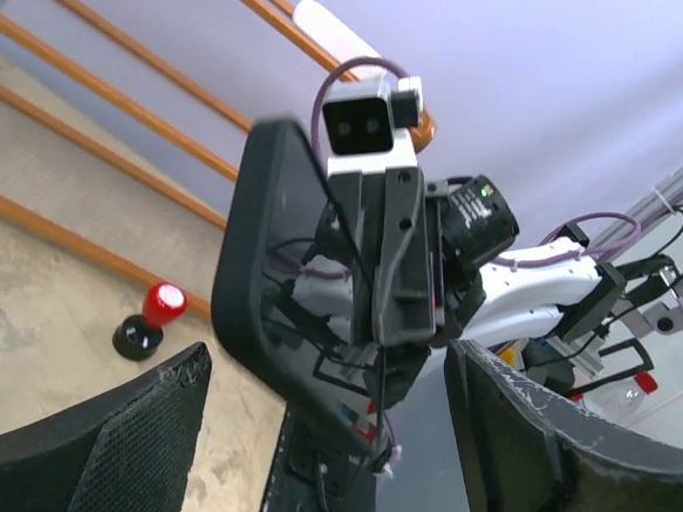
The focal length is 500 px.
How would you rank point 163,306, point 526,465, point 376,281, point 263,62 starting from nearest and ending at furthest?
point 526,465 < point 376,281 < point 163,306 < point 263,62

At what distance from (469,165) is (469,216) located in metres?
0.382

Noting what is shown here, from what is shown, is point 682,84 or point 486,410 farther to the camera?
point 682,84

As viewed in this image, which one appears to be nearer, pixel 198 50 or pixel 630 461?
pixel 630 461

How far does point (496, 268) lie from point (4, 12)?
0.511m

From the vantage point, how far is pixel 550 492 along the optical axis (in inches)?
3.11

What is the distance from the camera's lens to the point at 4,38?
682mm

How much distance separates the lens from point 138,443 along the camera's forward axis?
10.0 cm

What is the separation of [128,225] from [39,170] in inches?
4.13

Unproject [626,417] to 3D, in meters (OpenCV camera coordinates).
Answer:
(0.442, 0.251, 0.751)

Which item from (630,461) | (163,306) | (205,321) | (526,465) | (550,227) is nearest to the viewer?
(630,461)

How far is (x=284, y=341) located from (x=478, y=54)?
620mm

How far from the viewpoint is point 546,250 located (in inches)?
20.57

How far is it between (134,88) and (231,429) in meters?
0.358

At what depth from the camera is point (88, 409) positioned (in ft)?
0.314

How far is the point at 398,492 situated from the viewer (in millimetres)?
563

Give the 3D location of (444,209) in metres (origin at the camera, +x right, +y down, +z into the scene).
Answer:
(0.076, -0.034, 0.369)

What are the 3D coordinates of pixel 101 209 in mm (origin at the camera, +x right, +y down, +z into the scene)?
(-270, -53, 579)

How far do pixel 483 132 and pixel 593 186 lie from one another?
0.607ft

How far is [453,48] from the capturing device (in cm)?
64.9

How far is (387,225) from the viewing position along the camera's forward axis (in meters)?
0.278

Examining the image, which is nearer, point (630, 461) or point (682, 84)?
point (630, 461)

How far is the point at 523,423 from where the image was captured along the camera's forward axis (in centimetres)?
9.2
